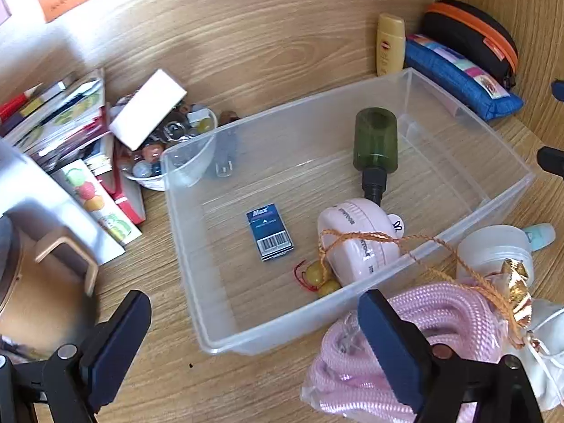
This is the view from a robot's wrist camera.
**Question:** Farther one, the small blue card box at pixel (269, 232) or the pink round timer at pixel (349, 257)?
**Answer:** the small blue card box

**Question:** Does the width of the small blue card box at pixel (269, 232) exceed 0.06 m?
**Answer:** no

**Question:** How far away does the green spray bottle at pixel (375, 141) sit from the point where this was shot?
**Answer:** 22.0 cm

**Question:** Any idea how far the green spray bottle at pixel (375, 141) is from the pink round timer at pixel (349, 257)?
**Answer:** 12.1 cm

